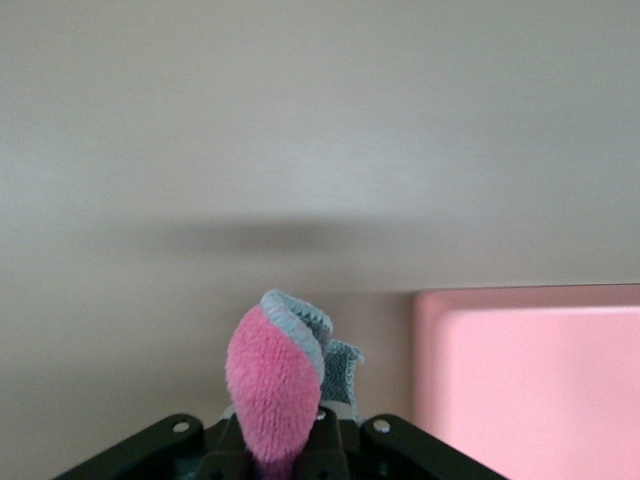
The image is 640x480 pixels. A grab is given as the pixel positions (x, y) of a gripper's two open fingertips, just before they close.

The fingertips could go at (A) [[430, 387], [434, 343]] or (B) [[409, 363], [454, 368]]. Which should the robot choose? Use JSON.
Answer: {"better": "B", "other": "too_narrow"}

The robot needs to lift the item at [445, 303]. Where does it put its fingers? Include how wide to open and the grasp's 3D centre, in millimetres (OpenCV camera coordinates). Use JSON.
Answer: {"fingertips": [[404, 353], [461, 367]], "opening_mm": 51, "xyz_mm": [93, 100, 326]}

